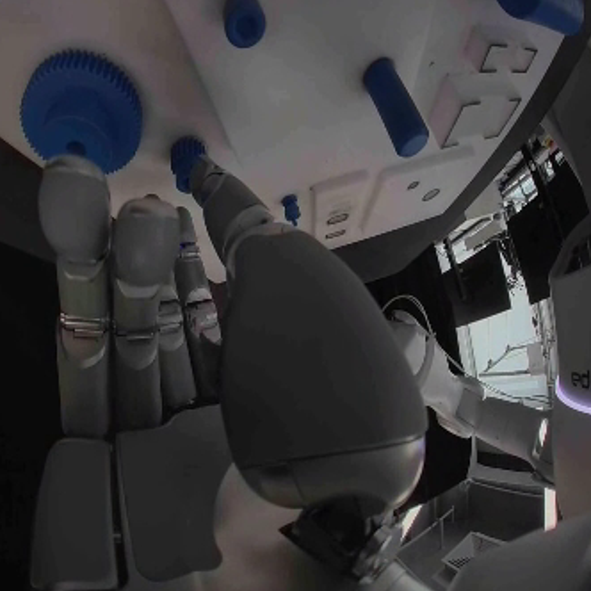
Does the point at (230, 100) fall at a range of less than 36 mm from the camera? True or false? False.
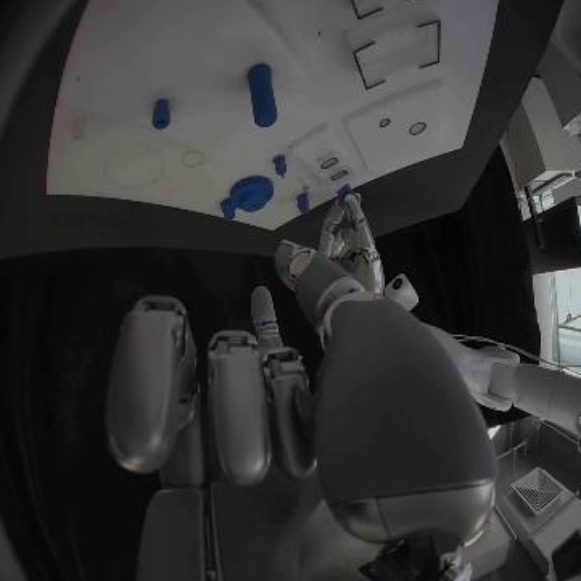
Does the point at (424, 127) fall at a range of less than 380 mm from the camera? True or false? True.
